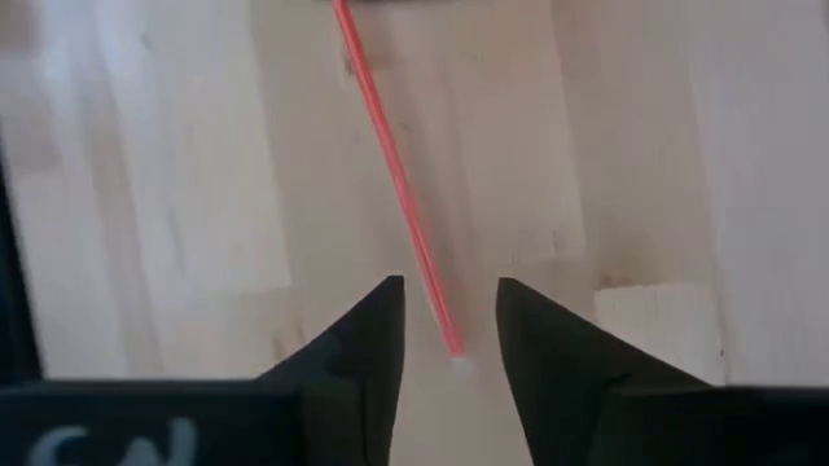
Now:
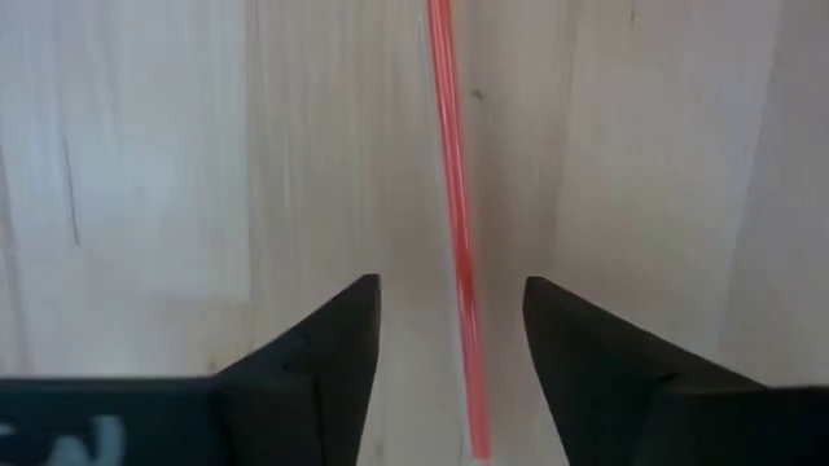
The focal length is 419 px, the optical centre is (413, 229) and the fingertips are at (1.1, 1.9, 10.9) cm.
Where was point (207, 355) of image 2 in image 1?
[269, 332]
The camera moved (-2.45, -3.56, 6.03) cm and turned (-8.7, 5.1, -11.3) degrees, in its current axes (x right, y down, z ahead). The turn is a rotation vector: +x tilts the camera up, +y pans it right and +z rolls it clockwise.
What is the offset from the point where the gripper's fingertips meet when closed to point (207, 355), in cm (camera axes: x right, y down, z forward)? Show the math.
Same point in image 1: (269, 332)
Lens distortion: small
Without the rotation = (269, 332) rotated by (8.7, -5.1, 11.3) degrees = (218, 235)
Shift in y = 235 - 355 = -120 px
Pixels from centre = 235 - 229 = 6 px
Depth = (focal length · move down - pixels from centre · move ahead) / shift = (419 · (-3.56) - 6 · 6.03) / (-120) = (-1491.64 - 36.18) / (-120) = -1527.82 / (-120) = 12.7 cm
Right of the camera = (x - centre x) · depth / focal length = (207 - 413) · 12.7 / 419 = -6.2 cm
Down from the camera = (y - centre y) · depth / focal length = (355 - 229) · 12.7 / 419 = 3.8 cm
Offset = (right, down, depth) - fingertips = (-6.2, 3.8, 12.7) - (1.1, 1.9, 10.9) = (-7.3, 1.9, 1.8) cm
Is that point where the fingertips would close? no
